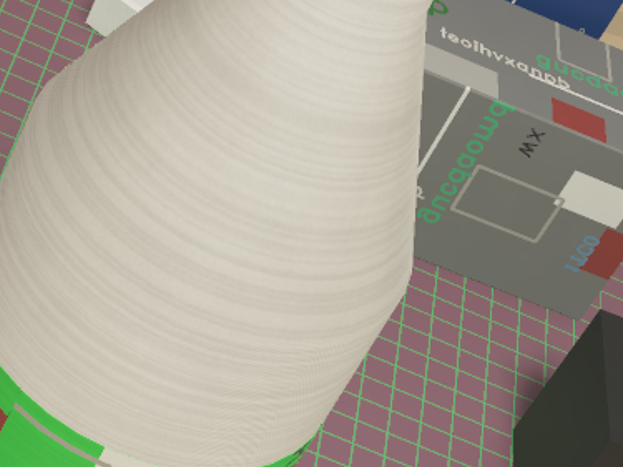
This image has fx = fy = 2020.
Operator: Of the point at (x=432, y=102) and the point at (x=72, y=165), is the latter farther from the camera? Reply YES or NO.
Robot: NO
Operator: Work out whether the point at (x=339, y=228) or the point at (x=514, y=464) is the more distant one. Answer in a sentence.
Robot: It's the point at (x=514, y=464).
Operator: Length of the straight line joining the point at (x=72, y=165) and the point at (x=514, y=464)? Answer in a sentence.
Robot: They're about 32.7 cm apart.
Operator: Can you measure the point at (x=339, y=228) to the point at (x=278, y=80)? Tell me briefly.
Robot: About 2.9 cm.
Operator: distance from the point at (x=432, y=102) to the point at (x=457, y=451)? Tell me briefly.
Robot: Estimated: 11.5 cm.
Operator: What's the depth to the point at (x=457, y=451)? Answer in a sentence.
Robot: It's 63.8 cm away.
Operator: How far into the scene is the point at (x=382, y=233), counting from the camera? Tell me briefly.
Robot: 35.1 cm from the camera.
